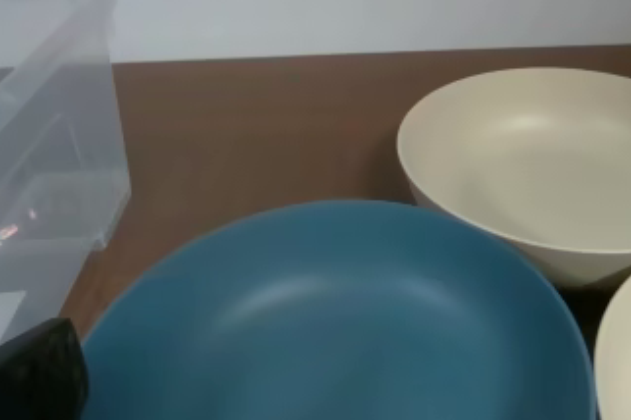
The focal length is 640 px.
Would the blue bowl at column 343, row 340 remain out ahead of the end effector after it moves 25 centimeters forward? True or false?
False
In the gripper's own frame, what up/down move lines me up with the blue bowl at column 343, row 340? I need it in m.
Down 0.156 meters
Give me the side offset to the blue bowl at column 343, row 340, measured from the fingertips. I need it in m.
Left 0.023 meters
